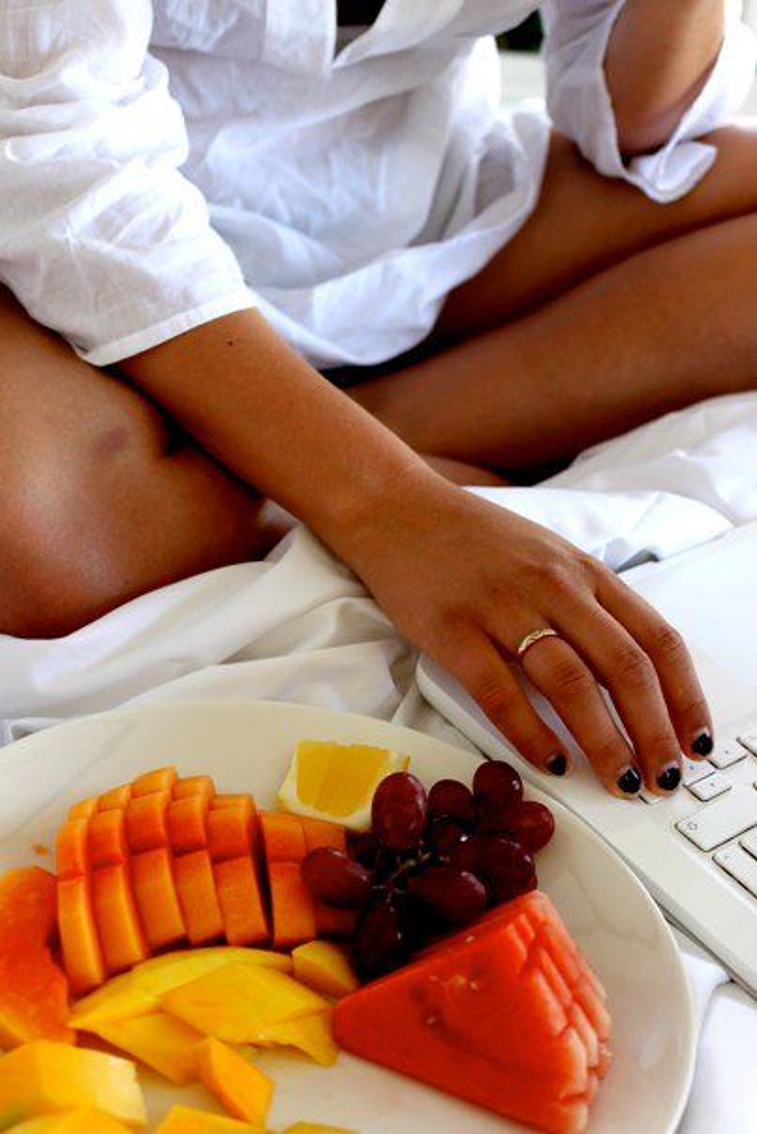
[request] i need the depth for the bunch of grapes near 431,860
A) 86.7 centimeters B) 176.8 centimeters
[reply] A
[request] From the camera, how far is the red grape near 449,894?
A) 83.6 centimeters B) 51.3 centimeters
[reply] A
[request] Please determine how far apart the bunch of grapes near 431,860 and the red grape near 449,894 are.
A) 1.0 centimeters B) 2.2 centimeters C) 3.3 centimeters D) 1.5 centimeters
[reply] C
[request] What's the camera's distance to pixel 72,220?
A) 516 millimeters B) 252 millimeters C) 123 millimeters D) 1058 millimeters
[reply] D
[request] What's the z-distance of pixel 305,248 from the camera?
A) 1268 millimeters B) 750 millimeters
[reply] A
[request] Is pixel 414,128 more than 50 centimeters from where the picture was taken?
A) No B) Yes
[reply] B
